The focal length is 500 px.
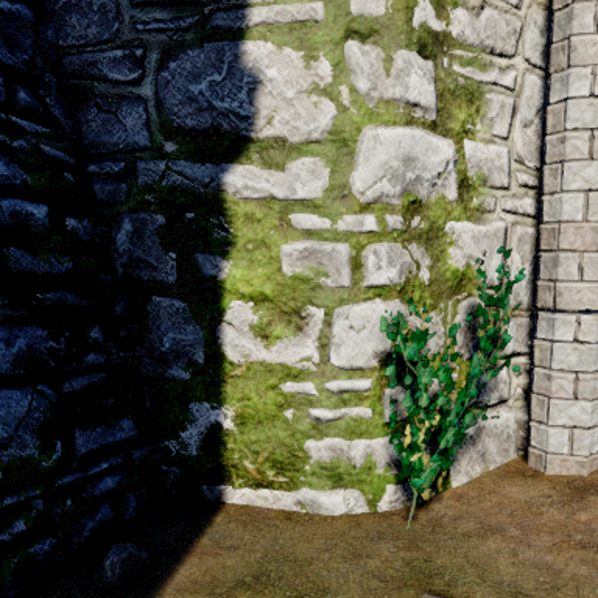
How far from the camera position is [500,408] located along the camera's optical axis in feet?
14.2

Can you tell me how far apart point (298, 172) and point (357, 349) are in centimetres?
139

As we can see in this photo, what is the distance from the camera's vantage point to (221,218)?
3937 millimetres

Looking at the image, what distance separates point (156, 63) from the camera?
4037mm

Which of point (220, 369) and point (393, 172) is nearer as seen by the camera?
point (393, 172)

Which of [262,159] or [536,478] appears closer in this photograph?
[262,159]

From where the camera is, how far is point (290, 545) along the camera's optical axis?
11.1 ft

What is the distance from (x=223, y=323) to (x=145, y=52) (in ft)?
7.11

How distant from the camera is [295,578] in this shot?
3021 mm

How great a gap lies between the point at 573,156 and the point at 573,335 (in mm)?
1470

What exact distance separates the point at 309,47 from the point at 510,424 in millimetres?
3565

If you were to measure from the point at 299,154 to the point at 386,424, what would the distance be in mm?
2042

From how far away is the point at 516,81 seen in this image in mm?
4146

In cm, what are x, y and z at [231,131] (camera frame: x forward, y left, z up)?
(387, 49, 125)

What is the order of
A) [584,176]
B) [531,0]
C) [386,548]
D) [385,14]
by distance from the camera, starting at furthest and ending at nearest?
1. [531,0]
2. [584,176]
3. [385,14]
4. [386,548]

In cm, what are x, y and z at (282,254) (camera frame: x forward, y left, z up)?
(380, 10, 32)

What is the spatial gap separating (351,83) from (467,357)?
234cm

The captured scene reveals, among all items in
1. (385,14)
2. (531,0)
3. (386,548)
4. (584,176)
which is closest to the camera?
(386,548)

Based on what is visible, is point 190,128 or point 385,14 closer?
point 385,14

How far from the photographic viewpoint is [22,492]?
320cm

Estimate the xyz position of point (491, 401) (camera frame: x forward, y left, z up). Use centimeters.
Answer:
(426, -172, -92)

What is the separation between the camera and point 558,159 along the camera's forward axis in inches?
158

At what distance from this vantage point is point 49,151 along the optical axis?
3.97m
